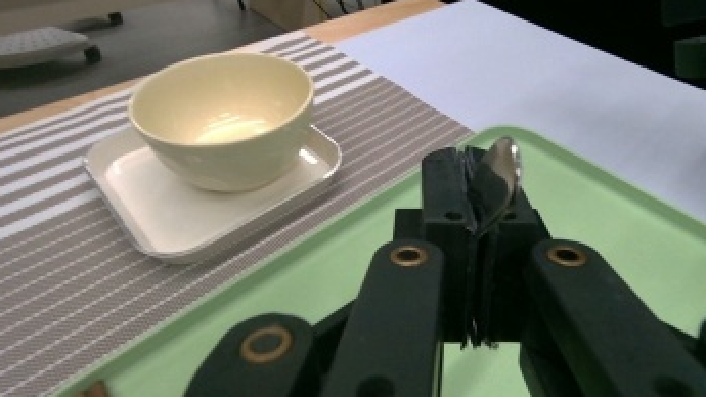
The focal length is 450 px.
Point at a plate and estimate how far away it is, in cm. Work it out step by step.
Pixel: (185, 222)
Edge pixels: (103, 195), (318, 195)
Apparent size = 318 - 103 = 215 px
Real size ≈ 14.7 cm
Distance from the camera = focal length * real size / apparent size = 450 * 14.7 / 215 = 30.8 cm
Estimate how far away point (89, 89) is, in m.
1.497
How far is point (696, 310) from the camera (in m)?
0.272
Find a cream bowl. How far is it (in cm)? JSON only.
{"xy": [219, 109], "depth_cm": 35.4}
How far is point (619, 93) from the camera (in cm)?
47.6
